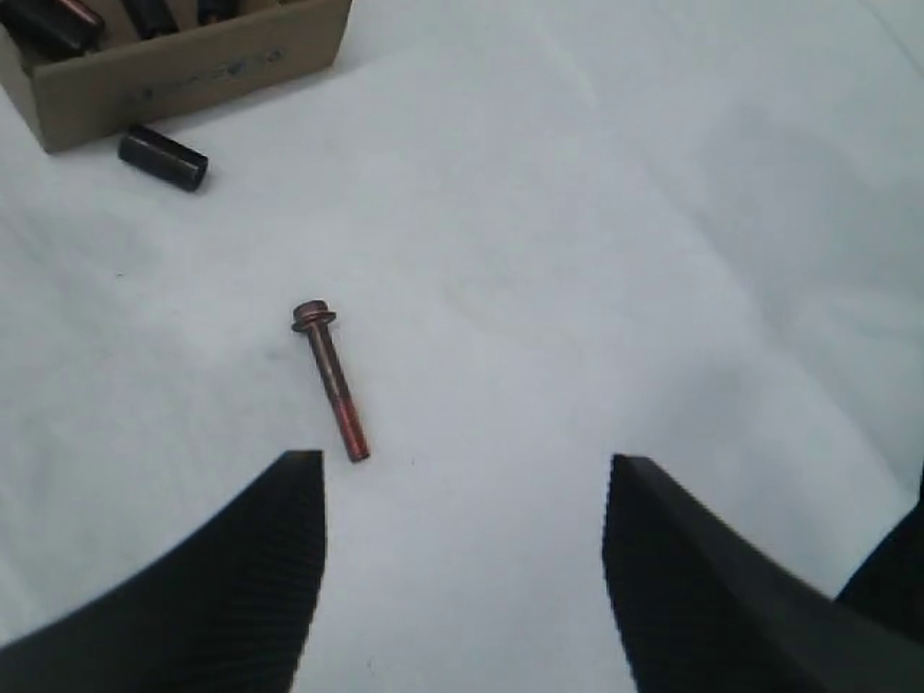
Operator: What gripper opening do I need for the sleeve at (163, 156) in inches?
Robot: 0.7 inches
Operator: depth from camera for the sleeve at (163, 156)
Answer in inches.
Robot: 12.4 inches
Operator: Distance, the bolt at (331, 380) to the sleeve at (163, 156) in inches?
Robot: 4.8 inches
